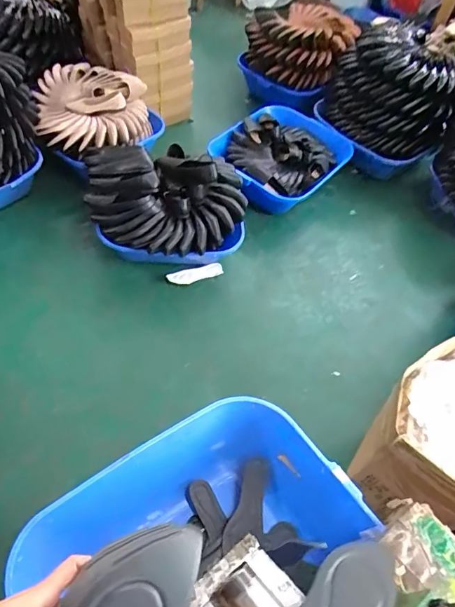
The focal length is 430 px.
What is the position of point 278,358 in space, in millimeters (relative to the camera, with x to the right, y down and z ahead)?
(189, 222, 1655)

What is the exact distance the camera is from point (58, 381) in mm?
1610

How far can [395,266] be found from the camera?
1981 mm

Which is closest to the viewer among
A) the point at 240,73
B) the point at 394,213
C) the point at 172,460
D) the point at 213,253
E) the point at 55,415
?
the point at 172,460

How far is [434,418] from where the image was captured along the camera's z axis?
1.11 metres

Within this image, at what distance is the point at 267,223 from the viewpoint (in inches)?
78.30

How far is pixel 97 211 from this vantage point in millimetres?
1710

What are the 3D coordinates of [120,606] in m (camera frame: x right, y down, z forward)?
(-0.078, 0.223, 0.282)

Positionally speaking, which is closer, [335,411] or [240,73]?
[335,411]

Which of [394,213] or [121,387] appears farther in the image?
[394,213]

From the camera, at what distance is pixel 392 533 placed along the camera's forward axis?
65.1cm

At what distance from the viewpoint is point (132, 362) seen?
1.64 meters

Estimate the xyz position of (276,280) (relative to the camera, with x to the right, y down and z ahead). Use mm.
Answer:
(193, -77, 1835)

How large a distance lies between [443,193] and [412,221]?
0.21 metres

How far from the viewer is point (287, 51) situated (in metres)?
2.22

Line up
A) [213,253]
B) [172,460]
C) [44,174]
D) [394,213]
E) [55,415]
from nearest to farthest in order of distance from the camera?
[172,460], [55,415], [213,253], [44,174], [394,213]

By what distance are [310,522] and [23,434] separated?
1082 millimetres

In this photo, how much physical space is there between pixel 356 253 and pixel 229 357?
758 millimetres

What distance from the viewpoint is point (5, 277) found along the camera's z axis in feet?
5.89

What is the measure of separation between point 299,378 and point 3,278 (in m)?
1.28

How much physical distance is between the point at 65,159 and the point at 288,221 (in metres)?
0.99

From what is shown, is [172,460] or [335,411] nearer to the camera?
[172,460]

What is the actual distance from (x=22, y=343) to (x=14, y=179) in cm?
67.1
